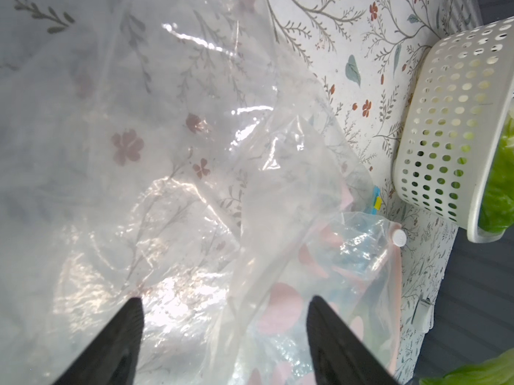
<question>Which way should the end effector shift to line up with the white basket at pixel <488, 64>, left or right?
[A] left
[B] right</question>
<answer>[B]</answer>
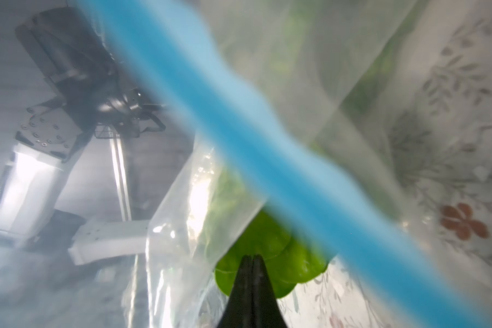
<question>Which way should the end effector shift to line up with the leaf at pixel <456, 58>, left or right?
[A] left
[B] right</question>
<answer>[B]</answer>
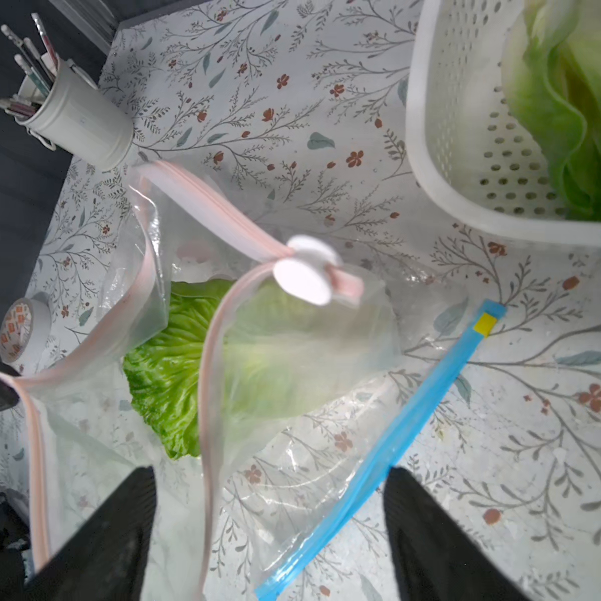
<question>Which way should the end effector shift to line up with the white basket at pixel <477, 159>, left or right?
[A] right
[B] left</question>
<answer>[A]</answer>
